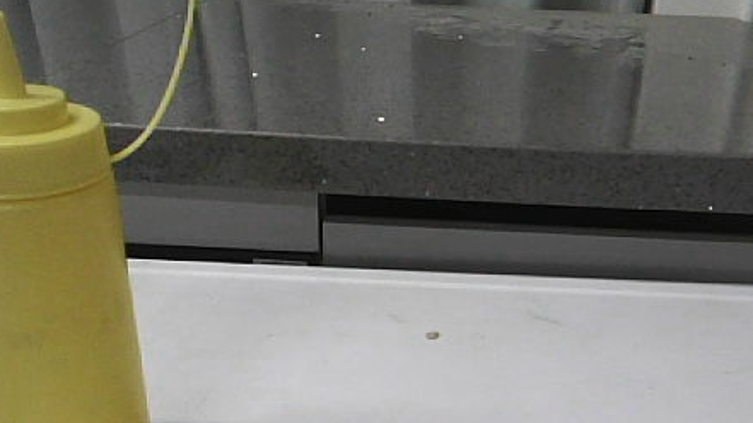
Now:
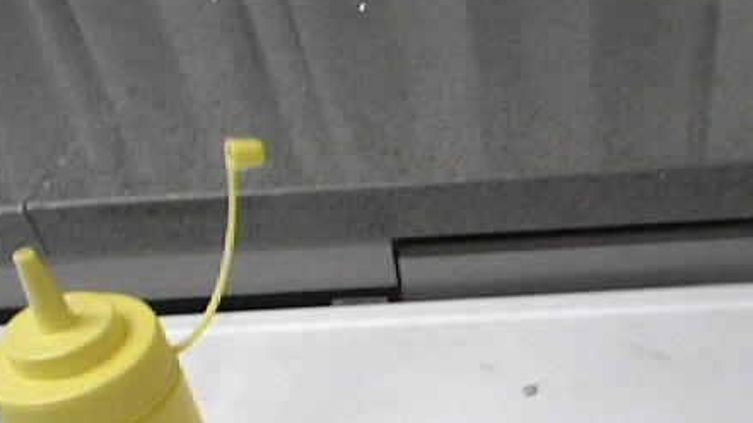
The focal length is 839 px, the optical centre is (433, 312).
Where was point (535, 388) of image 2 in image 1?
[437, 334]
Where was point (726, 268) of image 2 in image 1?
[622, 265]
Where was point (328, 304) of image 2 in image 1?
[249, 262]
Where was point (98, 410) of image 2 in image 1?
[29, 167]
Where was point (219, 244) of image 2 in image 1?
[153, 180]
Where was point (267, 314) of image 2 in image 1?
[189, 261]
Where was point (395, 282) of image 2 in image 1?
[317, 246]
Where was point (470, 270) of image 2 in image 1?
[390, 241]
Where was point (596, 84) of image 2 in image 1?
[521, 99]
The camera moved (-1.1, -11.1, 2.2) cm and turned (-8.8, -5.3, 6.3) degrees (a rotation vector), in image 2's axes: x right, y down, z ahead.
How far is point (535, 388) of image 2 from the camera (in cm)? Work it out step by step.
In image 1: (437, 334)
Lens distortion: small
With the camera's turn undone = (437, 334) rotated by (8.8, 5.3, -6.3) degrees = (510, 200)
Parallax in y = 200 - 388 = -188 px
Pixels from centre = 200 - 312 = -112 px
Depth = (focal length * move down - pixels from centre * move ahead) / parallax = (839 * (-11.1) - (-112) * 2.2) / (-188) = (-9312.9 - (-246.4)) / (-188) = -9066.5 / (-188) = 48.2 cm
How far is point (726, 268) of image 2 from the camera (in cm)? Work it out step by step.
In image 1: (622, 265)
Lens distortion: small
With the camera's turn undone = (622, 265) rotated by (8.8, 5.3, -6.3) degrees = (697, 105)
Parallax in y = 105 - 268 = -163 px
Pixels from centre = 105 - 312 = -207 px
Depth = (focal length * move down - pixels from centre * move ahead) / parallax = (839 * (-11.1) - (-207) * 2.2) / (-163) = (-9312.9 - (-455.4)) / (-163) = -8857.5 / (-163) = 54.3 cm
